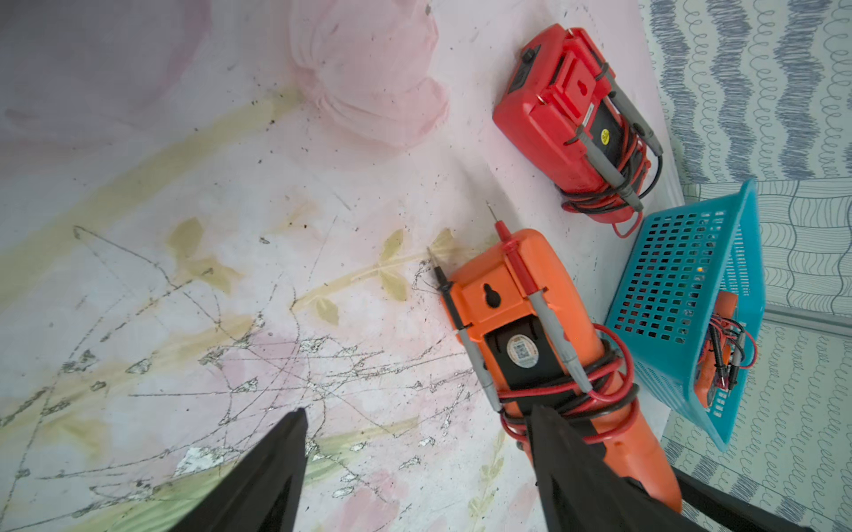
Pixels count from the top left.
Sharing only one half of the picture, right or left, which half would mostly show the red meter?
Right

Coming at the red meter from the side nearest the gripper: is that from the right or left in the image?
Left

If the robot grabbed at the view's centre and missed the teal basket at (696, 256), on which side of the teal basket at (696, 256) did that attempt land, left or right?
Left

